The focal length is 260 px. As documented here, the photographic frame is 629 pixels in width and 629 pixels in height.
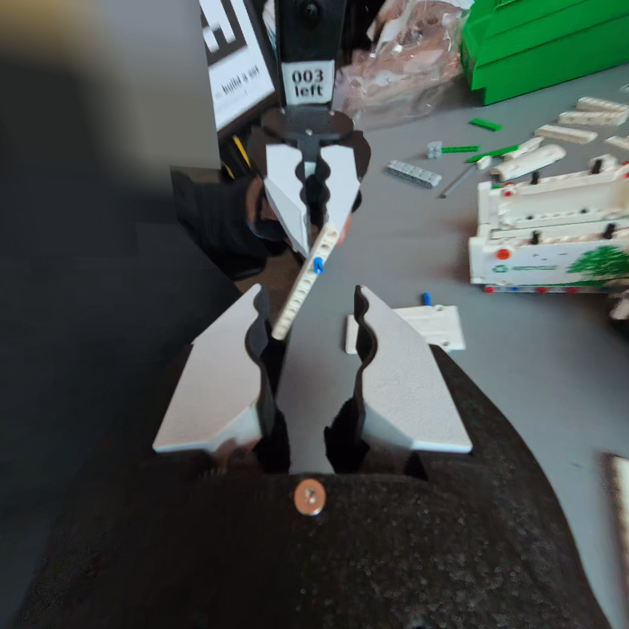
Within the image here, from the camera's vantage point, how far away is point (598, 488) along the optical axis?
5.31 inches

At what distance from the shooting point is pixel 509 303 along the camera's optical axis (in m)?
0.21

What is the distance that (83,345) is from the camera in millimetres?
183

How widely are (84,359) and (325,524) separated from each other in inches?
8.25

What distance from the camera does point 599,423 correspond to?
0.15 metres

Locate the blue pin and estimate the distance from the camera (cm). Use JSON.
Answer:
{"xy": [318, 265], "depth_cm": 13.9}

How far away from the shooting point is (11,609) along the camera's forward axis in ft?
0.49

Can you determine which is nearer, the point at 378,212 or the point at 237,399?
the point at 237,399

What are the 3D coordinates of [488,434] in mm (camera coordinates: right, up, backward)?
(42, -29, -64)

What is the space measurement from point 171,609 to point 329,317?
0.23 metres

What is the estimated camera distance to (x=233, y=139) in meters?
0.48

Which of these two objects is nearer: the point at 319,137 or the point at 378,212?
the point at 319,137

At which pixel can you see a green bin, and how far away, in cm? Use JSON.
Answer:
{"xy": [544, 44], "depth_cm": 31.3}

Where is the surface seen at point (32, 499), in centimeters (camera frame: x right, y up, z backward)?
(-15.6, -10.3, -14.6)

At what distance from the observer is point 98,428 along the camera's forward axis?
0.18 meters

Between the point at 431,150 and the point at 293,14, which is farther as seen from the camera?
the point at 431,150

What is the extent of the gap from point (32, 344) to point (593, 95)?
58.6 cm

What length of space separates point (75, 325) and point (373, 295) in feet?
0.66

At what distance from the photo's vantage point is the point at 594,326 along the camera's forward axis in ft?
0.58
